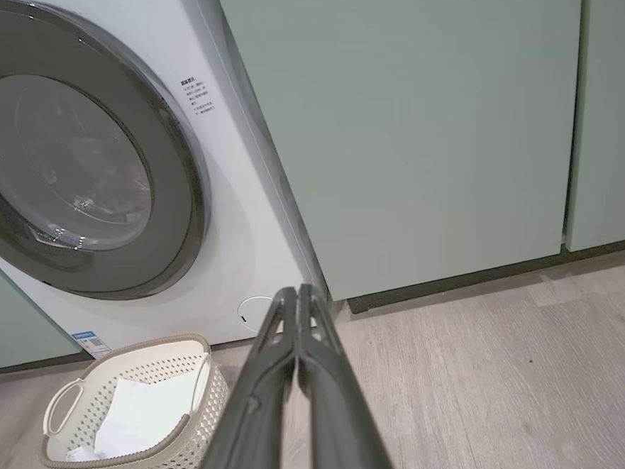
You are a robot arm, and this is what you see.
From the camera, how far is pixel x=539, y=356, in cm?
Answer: It's 57 cm away.
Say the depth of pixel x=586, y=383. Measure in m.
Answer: About 0.51 m.
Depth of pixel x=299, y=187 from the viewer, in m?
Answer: Looks like 0.56 m.
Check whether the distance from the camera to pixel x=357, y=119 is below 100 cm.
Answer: Yes
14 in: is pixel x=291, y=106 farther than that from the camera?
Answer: Yes
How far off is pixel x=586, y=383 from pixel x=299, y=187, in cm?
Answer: ~52 cm
